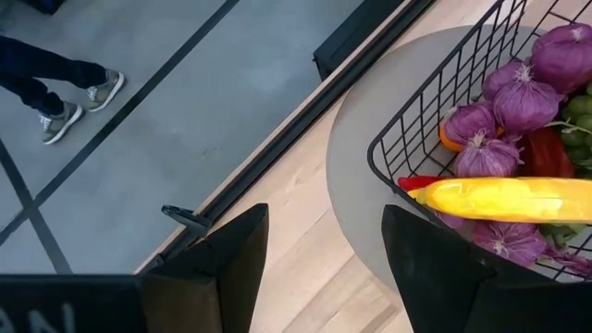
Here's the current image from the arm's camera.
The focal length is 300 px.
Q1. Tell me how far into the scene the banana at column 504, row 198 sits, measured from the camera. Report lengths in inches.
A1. 8.9 inches

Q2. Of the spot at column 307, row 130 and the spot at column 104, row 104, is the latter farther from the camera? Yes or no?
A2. Yes

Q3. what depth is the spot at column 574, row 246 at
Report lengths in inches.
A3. 12.0 inches

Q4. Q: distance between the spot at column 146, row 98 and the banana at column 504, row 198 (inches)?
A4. 64.8 inches

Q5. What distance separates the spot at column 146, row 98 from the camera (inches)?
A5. 60.1 inches

